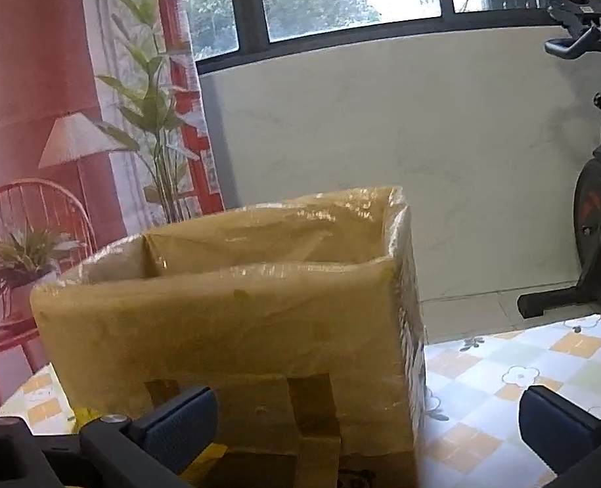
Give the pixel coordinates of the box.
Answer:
[240,320]

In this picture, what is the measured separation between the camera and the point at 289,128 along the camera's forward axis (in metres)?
1.756

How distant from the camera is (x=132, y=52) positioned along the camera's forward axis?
1.344 m

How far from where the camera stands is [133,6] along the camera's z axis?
1326 mm

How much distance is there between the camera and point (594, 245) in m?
1.337

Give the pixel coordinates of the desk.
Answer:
(556, 379)

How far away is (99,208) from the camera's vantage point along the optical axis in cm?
129.3

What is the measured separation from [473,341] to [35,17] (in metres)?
1.298

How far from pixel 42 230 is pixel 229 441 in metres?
1.032

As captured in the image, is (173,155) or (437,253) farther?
(437,253)

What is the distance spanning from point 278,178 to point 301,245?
1.327 m

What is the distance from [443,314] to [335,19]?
3.898ft

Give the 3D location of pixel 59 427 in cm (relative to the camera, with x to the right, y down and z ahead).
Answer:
(-33.0, 23.7, 56.7)

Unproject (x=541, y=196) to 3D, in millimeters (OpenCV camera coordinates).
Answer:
(877, -185, 1639)

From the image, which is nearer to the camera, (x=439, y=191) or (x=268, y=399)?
(x=268, y=399)

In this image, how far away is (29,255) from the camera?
3.668 feet

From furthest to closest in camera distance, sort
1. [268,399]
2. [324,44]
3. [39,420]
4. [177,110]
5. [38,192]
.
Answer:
[324,44], [177,110], [38,192], [39,420], [268,399]

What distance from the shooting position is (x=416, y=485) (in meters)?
0.326

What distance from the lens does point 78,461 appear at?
0.262 feet
